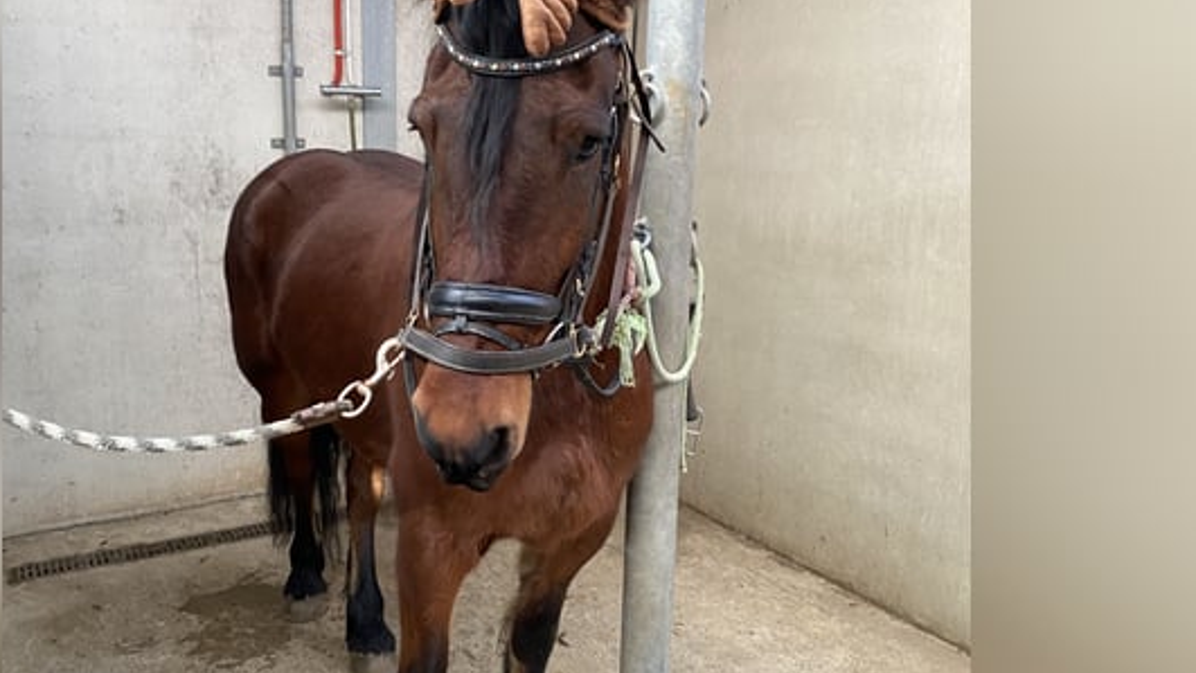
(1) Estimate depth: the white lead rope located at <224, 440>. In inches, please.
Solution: Somewhere near 61.6 inches.
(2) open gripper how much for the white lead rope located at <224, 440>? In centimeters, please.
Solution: Best guess: 2.1 centimeters.
